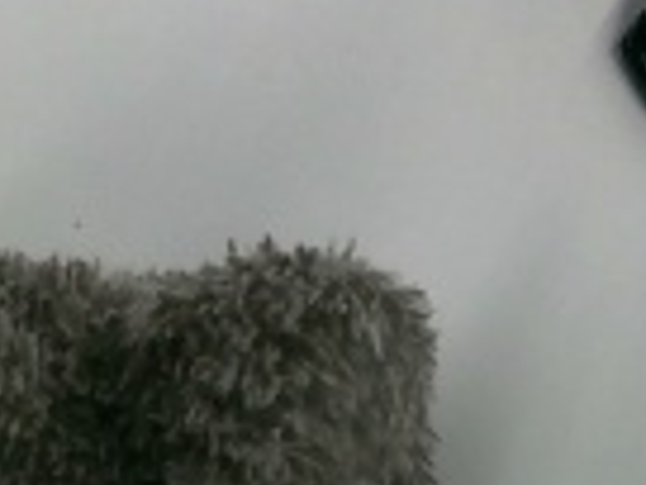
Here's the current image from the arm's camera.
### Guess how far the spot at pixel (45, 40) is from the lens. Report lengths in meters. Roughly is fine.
0.19 m

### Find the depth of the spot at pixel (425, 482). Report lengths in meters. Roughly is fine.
0.15 m

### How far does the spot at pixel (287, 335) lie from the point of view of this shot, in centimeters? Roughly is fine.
12 cm

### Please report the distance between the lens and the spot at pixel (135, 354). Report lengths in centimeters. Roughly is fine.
13 cm

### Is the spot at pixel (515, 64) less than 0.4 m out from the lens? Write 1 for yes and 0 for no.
1

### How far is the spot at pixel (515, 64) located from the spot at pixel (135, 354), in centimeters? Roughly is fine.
10 cm

